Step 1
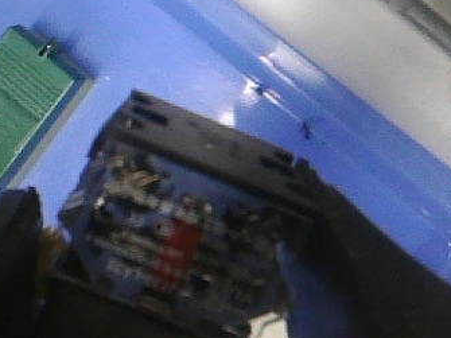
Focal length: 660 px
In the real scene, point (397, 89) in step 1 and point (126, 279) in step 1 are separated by 9.0 inches, point to point.
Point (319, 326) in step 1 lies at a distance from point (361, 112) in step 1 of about 7.4 inches.
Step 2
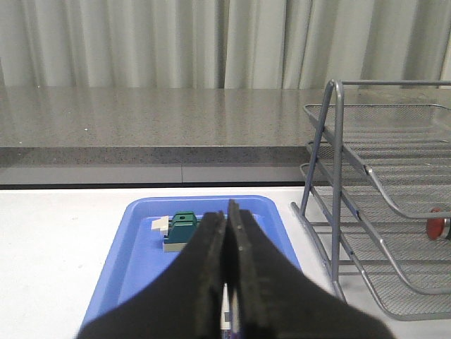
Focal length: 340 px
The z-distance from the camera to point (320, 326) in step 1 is 4.1 inches.
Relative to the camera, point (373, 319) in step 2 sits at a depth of 2.4 inches.
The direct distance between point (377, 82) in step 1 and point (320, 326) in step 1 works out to 8.7 inches.
